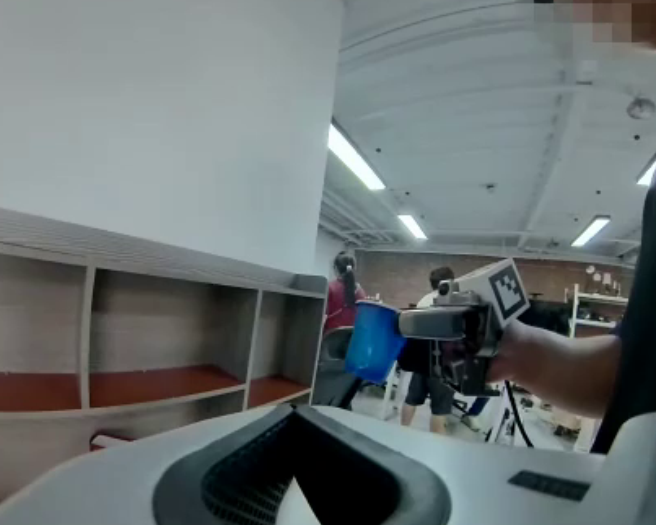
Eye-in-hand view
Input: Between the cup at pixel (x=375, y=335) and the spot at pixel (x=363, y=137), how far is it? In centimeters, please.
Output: 260
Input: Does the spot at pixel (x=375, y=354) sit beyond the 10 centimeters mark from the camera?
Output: Yes.
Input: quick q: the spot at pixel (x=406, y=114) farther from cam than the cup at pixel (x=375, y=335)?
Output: Yes.
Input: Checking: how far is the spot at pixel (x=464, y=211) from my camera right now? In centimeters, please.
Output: 370
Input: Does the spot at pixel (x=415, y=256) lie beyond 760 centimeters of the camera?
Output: No.
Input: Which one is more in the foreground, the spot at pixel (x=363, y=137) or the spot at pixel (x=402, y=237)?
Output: spot at pixel (x=363, y=137)
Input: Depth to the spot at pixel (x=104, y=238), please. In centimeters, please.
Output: 32
